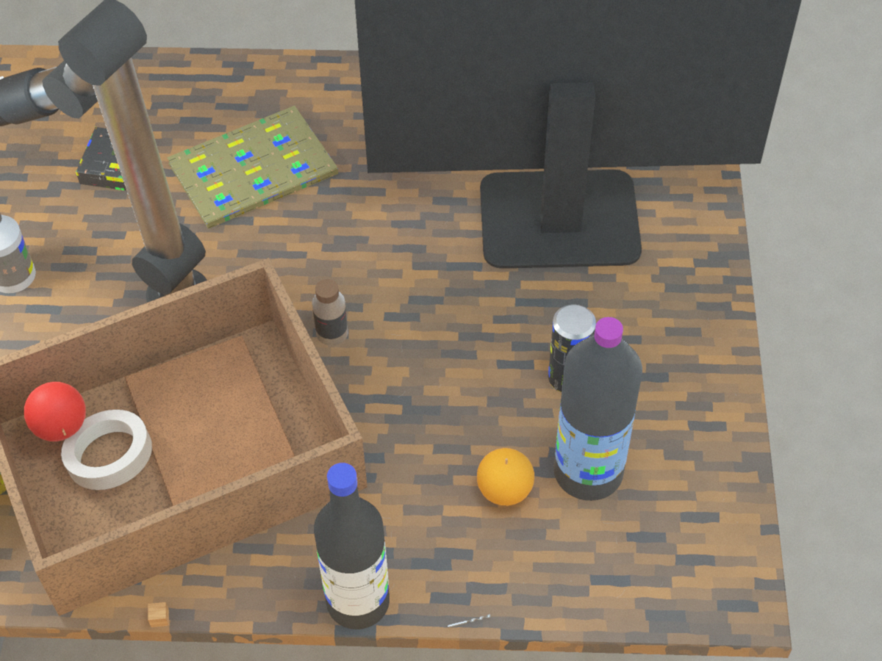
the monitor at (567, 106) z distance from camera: 1.87 m.
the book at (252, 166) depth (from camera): 2.15 m.
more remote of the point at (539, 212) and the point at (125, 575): The point at (539, 212).
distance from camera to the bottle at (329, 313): 1.93 m.
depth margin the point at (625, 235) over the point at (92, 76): 0.45 m.
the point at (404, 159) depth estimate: 1.99 m.
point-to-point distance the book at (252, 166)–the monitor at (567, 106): 0.52 m.
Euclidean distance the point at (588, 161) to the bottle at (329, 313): 0.39 m.
